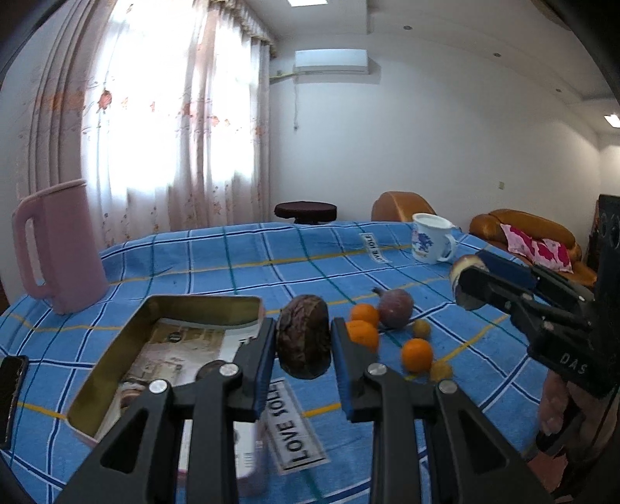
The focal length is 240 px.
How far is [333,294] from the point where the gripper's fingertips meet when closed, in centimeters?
23.2

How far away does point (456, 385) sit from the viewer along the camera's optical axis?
0.062 metres

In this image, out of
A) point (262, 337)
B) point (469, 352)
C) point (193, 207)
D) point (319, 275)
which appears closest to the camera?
point (262, 337)

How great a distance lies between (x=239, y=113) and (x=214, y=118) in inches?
16.38

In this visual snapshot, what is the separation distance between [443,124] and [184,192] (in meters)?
2.650

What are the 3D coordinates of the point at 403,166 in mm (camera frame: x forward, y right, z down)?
(2265, 1092, -1079)

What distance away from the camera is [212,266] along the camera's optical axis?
1.400 feet

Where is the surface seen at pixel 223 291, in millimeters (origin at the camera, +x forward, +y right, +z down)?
(360, -126, 41)

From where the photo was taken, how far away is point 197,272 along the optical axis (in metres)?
0.406

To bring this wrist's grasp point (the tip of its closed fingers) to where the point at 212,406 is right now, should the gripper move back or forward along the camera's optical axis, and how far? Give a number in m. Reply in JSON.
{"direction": "back", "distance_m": 0.072}

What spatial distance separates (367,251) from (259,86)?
7.723 feet

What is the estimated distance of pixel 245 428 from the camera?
150 millimetres

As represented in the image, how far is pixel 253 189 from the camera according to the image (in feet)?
7.169

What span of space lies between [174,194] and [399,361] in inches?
57.86

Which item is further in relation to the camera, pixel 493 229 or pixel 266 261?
pixel 493 229

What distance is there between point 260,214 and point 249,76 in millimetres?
1464

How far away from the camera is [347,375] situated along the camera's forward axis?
0.249ft

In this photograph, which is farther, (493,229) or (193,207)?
(493,229)

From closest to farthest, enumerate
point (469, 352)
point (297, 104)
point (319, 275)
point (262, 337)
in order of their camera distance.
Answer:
point (262, 337) → point (469, 352) → point (319, 275) → point (297, 104)

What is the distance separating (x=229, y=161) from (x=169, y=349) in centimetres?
191.3

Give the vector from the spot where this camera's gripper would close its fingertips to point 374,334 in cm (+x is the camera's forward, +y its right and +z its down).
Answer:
(9.7, 7.4, 3.6)

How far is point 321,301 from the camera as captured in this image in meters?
0.115

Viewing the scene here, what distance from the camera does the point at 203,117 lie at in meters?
1.278

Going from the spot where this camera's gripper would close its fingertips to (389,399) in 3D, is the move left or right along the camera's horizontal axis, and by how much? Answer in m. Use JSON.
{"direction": "right", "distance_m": 0.027}

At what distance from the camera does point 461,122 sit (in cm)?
188.7

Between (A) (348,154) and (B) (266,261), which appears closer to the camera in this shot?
(B) (266,261)

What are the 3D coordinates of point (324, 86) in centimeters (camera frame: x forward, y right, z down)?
(208.2, 23.8, -199.4)
